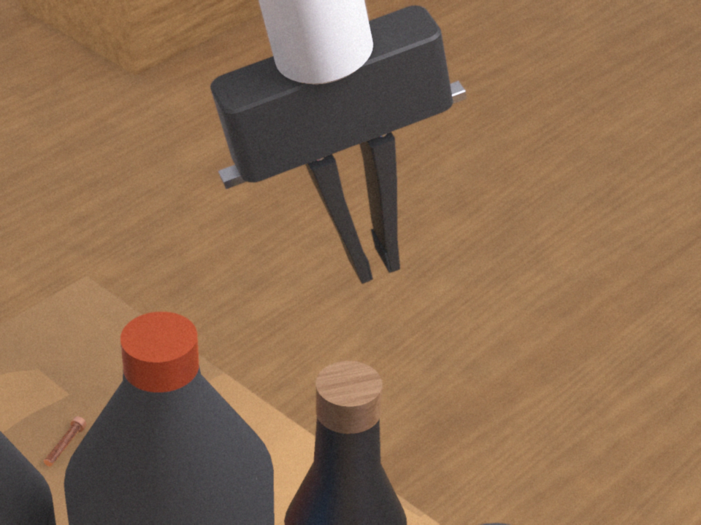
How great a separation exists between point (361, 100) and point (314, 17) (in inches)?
2.52

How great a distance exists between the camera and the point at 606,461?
6.908 feet

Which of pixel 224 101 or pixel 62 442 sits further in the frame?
pixel 62 442

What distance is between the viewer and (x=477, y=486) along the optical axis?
2066 millimetres

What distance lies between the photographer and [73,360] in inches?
42.64

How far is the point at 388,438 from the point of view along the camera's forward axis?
213.1 cm

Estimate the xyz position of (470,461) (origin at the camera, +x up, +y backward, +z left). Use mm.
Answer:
(-258, -2100, -155)

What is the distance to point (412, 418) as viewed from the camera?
7.090 feet

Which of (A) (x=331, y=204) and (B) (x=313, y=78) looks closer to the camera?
(B) (x=313, y=78)

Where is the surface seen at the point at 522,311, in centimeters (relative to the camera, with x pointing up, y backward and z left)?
(-7.1, -233.5, -24.7)

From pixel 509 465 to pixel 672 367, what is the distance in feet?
1.011

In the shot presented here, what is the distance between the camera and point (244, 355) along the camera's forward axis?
225.1cm

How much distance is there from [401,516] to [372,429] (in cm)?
6.8

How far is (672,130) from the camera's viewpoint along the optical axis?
2.704 m

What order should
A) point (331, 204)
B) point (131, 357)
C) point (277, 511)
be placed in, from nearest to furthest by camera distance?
point (131, 357), point (331, 204), point (277, 511)

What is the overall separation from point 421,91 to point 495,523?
0.728ft

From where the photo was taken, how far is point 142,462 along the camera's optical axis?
64.4cm

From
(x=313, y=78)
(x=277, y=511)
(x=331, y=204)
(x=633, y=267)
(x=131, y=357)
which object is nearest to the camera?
(x=131, y=357)

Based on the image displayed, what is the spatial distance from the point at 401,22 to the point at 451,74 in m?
2.042

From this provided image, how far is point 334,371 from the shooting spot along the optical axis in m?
0.739

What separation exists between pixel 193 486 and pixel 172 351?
59 millimetres

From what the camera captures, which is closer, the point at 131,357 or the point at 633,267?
the point at 131,357

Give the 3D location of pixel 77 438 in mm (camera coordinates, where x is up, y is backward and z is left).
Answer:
(-111, -1026, 172)
